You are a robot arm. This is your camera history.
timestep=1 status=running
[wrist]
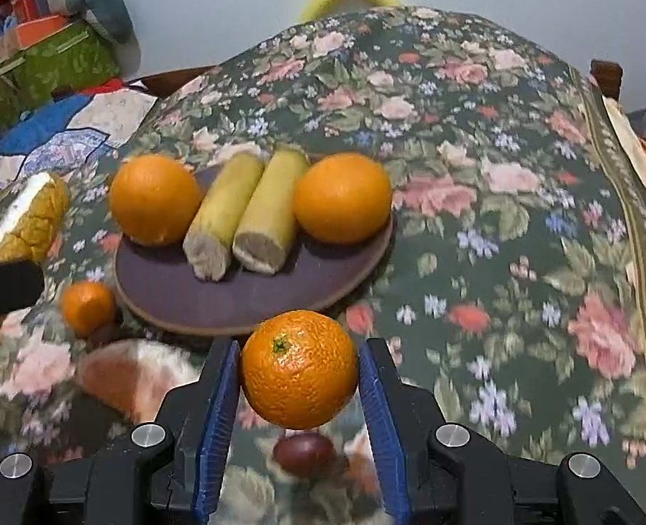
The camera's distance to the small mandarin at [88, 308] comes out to two hundred forty-six millimetres.
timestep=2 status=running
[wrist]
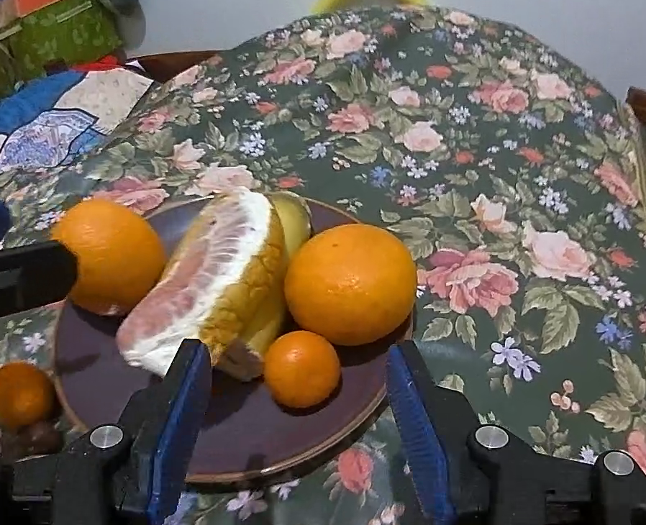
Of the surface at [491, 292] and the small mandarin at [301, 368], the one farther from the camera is the surface at [491, 292].
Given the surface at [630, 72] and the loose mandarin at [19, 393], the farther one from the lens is the surface at [630, 72].
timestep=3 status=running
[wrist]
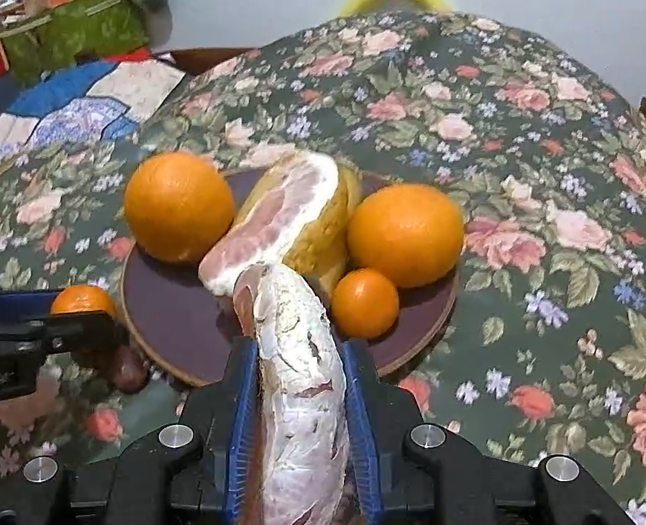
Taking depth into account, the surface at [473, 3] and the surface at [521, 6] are one hundred fifty-three millimetres apart.
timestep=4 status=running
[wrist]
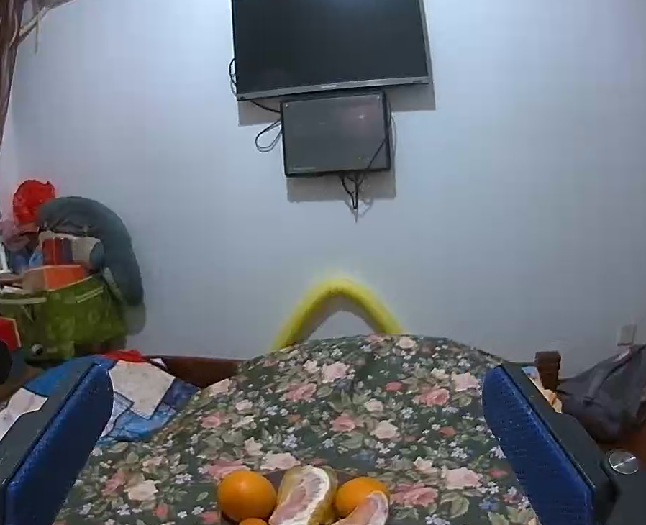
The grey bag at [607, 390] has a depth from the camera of one thousand two hundred eighty millimetres.
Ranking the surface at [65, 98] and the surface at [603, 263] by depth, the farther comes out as the surface at [65, 98].
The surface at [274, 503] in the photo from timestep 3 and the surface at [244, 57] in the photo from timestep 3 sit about six hundred sixty-two millimetres from each other.
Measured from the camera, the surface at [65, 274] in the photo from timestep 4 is one thousand five hundred seventy-six millimetres away.
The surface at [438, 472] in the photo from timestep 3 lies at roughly sixty-eight millimetres from the camera.
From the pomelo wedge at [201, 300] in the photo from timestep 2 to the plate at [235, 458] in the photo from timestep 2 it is sixty-eight millimetres.
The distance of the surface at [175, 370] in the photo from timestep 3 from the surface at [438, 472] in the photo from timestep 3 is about one hundred fifty-six millimetres.
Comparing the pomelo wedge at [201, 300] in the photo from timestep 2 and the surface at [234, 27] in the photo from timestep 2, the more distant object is the surface at [234, 27] in the photo from timestep 2.
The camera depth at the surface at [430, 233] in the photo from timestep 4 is one thousand six hundred thirty-three millimetres.
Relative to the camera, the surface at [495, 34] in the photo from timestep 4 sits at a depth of one thousand four hundred thirty-three millimetres.
